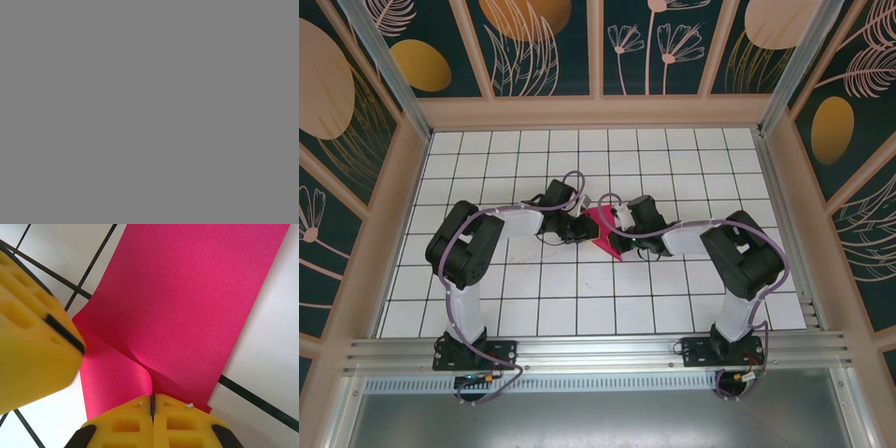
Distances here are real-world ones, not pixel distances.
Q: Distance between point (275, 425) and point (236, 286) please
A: It's about 6 centimetres.
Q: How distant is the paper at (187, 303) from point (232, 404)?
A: I get 5 centimetres.
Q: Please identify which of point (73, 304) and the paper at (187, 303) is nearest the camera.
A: The paper at (187, 303) is closest.
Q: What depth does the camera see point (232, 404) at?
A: Around 8 centimetres.
